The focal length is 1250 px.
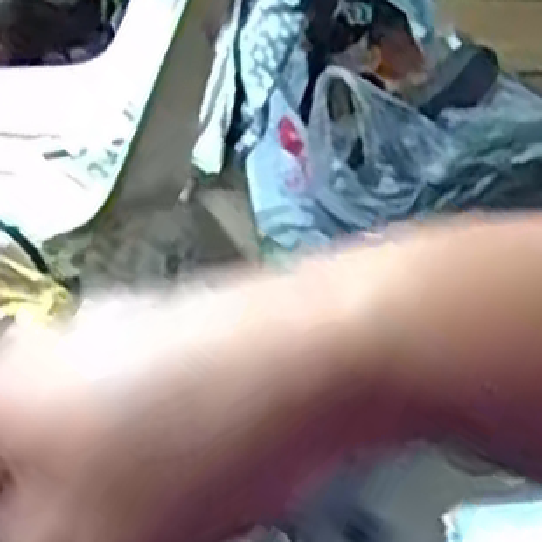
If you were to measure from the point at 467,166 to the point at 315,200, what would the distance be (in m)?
0.230

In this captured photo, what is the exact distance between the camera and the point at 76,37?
75.29 inches

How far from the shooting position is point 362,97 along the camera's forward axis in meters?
1.646

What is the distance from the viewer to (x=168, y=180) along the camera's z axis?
96.4 centimetres

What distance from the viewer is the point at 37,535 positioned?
27.2 centimetres

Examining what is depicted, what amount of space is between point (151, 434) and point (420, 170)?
4.466 ft

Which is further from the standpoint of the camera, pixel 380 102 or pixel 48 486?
pixel 380 102

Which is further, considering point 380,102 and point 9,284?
point 380,102

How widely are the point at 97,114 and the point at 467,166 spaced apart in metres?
0.587

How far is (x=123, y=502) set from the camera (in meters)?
0.263

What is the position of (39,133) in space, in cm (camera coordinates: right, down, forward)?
(-21.3, -12.6, 118.0)

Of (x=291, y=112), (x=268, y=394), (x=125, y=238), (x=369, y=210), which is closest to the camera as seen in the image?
(x=268, y=394)

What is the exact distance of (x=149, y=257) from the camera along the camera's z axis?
3.227ft

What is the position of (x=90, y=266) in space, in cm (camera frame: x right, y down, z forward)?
(-13.7, -0.3, 96.7)

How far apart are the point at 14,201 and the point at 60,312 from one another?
59.6cm

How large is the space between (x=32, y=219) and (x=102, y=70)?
21.5 centimetres

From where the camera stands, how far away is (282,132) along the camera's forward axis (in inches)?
71.37

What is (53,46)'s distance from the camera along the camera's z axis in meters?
1.922

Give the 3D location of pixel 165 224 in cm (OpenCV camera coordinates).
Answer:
(-8.1, -3.6, 97.9)

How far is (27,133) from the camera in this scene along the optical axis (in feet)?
3.894

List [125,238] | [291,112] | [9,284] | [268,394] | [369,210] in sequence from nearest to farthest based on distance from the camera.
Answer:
[268,394] → [9,284] → [125,238] → [369,210] → [291,112]

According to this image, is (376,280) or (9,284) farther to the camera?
(9,284)

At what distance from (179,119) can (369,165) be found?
0.707m
